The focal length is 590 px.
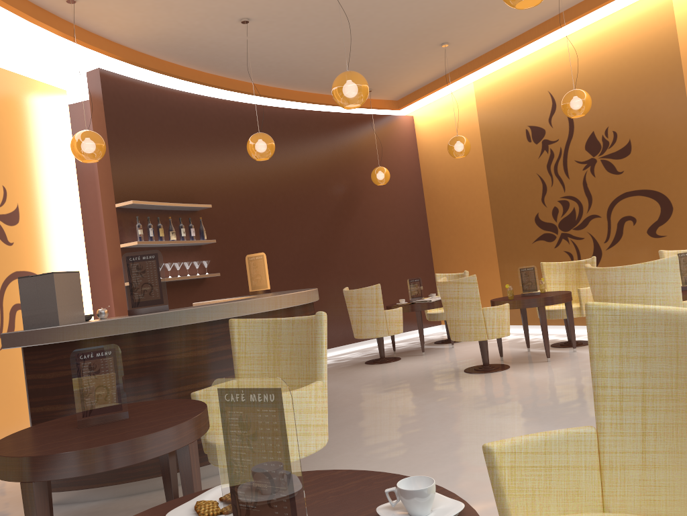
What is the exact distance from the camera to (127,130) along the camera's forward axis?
6.82 m

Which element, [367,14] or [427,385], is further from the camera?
[367,14]

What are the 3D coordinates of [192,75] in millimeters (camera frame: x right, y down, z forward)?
(-1899, -2287, 7469)

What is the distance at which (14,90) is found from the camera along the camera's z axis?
6.37 metres

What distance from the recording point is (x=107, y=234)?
6583 millimetres

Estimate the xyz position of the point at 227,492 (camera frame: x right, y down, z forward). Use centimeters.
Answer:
(-23, 46, 117)

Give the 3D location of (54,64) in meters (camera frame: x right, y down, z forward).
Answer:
(-3.17, -2.12, 6.51)

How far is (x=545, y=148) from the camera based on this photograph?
8153 millimetres

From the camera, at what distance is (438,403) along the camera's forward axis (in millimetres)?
5048

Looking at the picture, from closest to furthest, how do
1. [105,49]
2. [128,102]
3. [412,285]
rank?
[105,49] < [128,102] < [412,285]

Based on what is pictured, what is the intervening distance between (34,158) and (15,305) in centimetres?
164

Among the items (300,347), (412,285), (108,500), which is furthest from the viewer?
(412,285)

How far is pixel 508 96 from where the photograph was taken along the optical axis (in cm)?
862

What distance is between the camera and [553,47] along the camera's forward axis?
25.9ft

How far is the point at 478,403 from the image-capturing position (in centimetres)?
487

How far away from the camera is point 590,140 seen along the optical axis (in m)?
7.56

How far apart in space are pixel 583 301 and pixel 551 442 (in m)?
5.63

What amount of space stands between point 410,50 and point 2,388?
20.2ft

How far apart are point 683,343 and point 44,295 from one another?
3.56m

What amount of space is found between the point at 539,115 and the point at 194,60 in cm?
464

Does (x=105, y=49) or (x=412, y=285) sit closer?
(x=105, y=49)

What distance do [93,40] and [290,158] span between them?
3.41 metres
